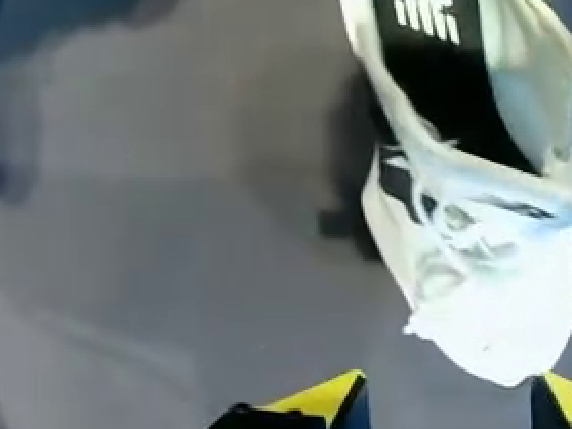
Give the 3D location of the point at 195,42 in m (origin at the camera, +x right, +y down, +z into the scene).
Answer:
(-0.067, -0.108, 0.266)

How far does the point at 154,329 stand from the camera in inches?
12.39

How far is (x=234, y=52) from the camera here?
0.857ft

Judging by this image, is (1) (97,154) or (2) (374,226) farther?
(1) (97,154)

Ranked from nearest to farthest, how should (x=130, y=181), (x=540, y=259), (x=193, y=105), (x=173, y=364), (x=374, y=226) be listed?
1. (x=540, y=259)
2. (x=374, y=226)
3. (x=193, y=105)
4. (x=130, y=181)
5. (x=173, y=364)

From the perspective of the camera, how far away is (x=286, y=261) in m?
0.28

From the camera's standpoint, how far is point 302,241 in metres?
0.27

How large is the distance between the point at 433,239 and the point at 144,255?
8.24 inches

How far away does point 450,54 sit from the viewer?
0.645 ft

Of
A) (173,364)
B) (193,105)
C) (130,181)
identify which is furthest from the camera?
(173,364)

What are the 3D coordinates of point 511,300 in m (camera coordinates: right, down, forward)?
(0.103, 0.041, 0.178)

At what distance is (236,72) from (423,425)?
0.28 meters

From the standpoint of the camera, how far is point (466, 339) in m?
0.20

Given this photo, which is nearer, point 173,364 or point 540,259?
point 540,259

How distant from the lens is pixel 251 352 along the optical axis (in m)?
0.30

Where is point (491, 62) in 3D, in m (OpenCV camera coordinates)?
(0.098, -0.078, 0.190)

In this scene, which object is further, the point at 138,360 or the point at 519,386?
the point at 138,360

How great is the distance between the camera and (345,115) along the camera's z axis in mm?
252

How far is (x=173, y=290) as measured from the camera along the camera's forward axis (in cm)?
30.3

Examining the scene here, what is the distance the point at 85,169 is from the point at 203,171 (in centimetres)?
10.5

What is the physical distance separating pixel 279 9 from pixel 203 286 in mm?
185

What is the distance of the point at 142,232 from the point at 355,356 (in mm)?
171

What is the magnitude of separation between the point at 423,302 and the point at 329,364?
0.389 feet
